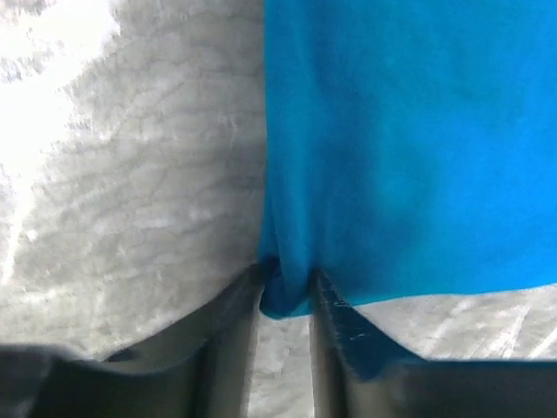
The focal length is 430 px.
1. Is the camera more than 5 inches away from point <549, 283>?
yes
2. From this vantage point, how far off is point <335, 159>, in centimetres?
Roughly 13.7 centimetres.
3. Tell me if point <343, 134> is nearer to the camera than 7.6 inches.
yes
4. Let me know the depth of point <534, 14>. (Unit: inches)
Depth: 5.0 inches.
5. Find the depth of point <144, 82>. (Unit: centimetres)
About 11.4 centimetres.
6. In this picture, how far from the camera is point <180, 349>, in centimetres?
Point <180, 349> sits about 7.8 centimetres away.
